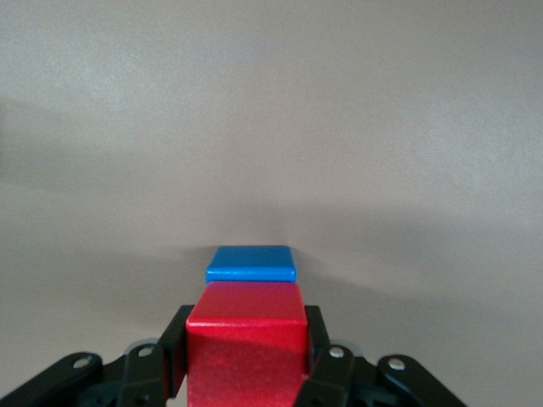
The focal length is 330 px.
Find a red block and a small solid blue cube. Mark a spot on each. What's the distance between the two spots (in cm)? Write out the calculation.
Red block: at (246, 326), depth ~ 13.1 cm
Small solid blue cube: at (234, 263), depth ~ 18.4 cm
Offset in the image plane ~ 1.9 cm
Depth offset = 18.4 - 13.1 = 5.3 cm
Straight-line distance = sqrt(offset in the image plane**2 + depth offset**2) = sqrt(1.9**2 + 5.3**2) = 5.6 cm
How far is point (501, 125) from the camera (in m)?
0.214
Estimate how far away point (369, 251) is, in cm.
22.3
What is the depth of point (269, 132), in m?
0.210
